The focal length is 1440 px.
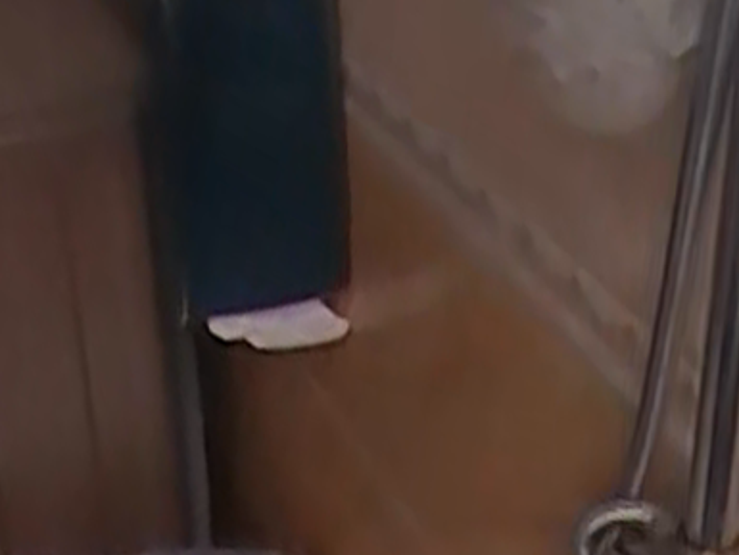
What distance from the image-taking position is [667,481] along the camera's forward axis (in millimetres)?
788

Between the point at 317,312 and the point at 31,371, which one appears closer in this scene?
the point at 317,312

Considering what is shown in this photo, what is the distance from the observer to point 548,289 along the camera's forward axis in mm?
881

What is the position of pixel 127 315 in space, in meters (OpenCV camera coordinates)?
(-0.221, 0.035, 1.324)

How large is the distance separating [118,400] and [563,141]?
709mm

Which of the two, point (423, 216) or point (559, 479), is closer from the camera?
point (559, 479)

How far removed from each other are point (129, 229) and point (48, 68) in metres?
0.170

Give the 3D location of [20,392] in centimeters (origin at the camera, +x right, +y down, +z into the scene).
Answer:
(-32.0, 10.5, 132.9)

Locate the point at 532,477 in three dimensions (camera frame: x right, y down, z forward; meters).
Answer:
(0.116, 0.142, 1.024)

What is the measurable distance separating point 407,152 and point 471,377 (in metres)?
0.190

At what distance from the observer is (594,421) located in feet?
2.907

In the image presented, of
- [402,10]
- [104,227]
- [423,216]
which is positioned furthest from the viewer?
[104,227]

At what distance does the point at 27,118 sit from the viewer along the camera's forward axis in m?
1.300

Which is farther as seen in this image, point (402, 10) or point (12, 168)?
point (12, 168)

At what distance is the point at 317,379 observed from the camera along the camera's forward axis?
1.347 m

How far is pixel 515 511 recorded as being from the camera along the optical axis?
106.6cm

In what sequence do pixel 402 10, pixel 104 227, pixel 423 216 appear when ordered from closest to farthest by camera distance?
1. pixel 402 10
2. pixel 423 216
3. pixel 104 227

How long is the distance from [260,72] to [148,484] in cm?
48.7

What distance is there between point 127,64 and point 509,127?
0.457m

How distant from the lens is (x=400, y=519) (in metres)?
1.285

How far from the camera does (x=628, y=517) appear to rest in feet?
2.332

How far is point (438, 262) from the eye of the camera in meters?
1.096
